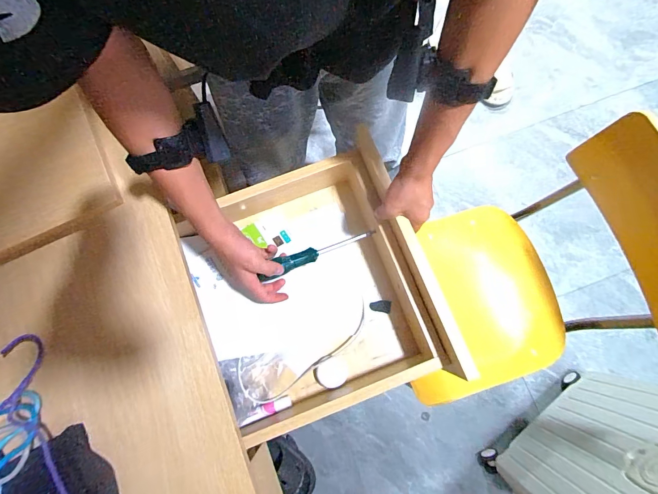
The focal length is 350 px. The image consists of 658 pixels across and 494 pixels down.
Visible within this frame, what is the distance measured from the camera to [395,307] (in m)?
0.591

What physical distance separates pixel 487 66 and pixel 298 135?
0.402 m

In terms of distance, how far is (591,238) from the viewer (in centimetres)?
115.7

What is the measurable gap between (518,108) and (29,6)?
145.9cm

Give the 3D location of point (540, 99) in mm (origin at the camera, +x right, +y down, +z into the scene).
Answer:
(786, -548, 1302)

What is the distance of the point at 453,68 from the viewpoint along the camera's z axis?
1.115 ft

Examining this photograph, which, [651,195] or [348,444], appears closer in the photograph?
[651,195]

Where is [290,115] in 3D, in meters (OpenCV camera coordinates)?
(-0.062, -0.213, 0.569)

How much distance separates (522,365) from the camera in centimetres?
74.6

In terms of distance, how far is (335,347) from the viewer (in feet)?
1.877

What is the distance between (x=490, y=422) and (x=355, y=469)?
1.438 feet

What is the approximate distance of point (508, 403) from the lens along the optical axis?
1.105 metres

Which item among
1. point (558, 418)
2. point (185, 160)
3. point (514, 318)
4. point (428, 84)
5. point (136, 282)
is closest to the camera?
point (428, 84)

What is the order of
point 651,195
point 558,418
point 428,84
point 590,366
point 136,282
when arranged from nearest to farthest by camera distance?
point 428,84 < point 136,282 < point 651,195 < point 558,418 < point 590,366

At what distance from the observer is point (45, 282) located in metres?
0.463

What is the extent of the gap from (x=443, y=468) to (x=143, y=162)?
1.140m

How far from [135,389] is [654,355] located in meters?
1.421

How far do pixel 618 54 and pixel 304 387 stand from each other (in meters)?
1.676

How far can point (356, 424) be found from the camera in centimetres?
109.1

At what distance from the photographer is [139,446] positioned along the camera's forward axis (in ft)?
1.376

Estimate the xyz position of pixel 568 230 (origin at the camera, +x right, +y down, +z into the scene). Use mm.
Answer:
(809, -55, 1182)

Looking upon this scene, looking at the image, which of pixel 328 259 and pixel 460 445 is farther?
pixel 460 445
